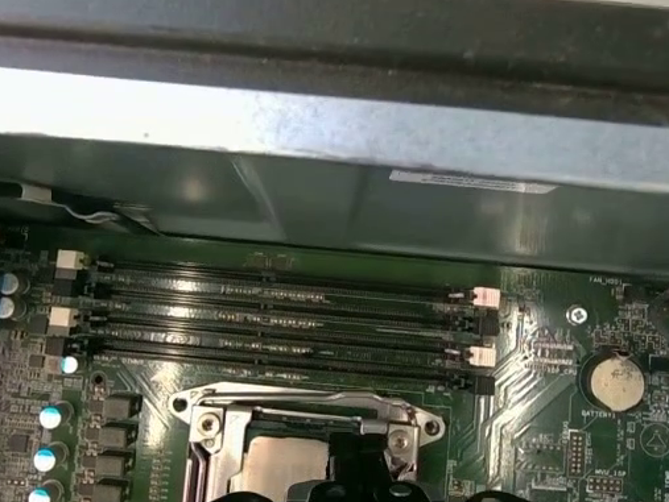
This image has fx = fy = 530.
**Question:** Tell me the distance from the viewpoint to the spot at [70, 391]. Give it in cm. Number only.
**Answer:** 19.2

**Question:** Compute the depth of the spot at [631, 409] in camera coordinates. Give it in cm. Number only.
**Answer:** 19.6

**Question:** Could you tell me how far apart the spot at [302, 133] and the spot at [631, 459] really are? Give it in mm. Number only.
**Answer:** 204

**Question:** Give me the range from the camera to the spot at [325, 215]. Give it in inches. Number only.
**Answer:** 5.8

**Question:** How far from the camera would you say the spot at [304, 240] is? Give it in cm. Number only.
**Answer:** 18.3

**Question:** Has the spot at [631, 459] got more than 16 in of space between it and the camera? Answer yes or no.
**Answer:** no

